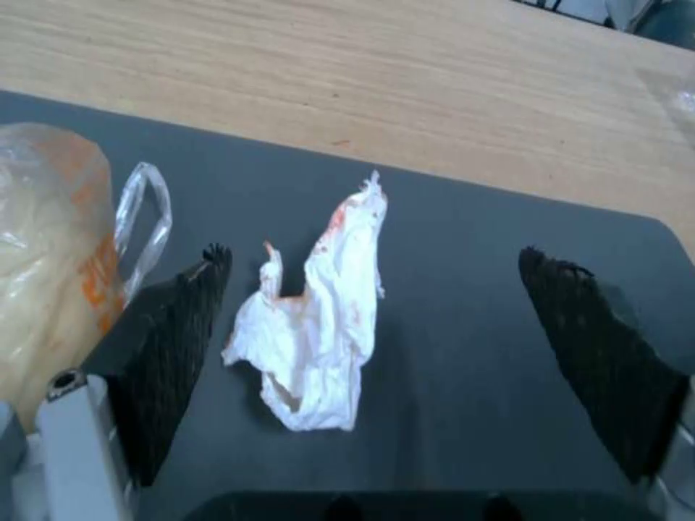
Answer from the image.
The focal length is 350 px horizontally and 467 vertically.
distance from camera to the spot at (73,499): 0.056 metres.
distance from camera to the spot at (237,129): 0.211 metres.
distance from camera to the spot at (141,50): 0.230 metres.
distance from camera to the spot at (580,89): 0.341 metres.
distance from camera to the spot at (136,26): 0.242 metres.
distance from camera to the spot at (132,195): 0.162 metres.
viewer distance to the spot at (583,434): 0.165 metres.
straight-line distance the spot at (141,50) to the spot at (237,129): 0.086 metres.
